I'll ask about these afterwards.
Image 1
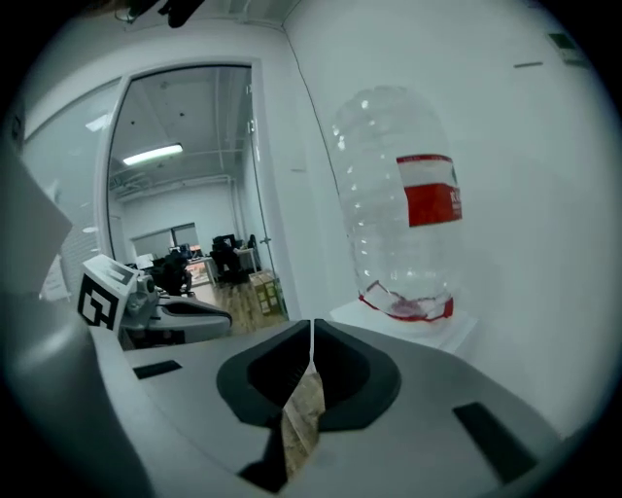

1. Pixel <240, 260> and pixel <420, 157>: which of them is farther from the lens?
Pixel <240, 260>.
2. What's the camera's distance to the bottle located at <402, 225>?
0.19 m.
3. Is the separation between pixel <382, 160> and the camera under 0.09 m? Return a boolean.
False
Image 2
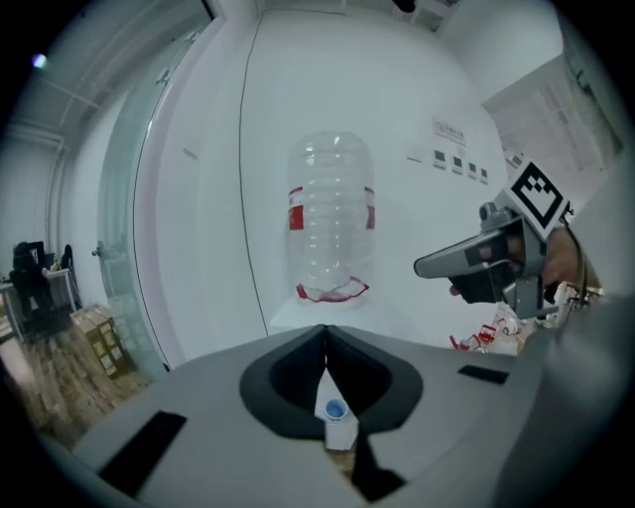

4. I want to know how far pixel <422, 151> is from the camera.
0.55 m.
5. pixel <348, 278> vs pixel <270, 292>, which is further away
Pixel <270, 292>.
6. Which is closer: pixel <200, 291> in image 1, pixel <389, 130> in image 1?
Pixel <389, 130> in image 1.
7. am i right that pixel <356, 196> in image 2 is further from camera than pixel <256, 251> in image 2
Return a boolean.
False
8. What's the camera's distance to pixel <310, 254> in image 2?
0.37 m.
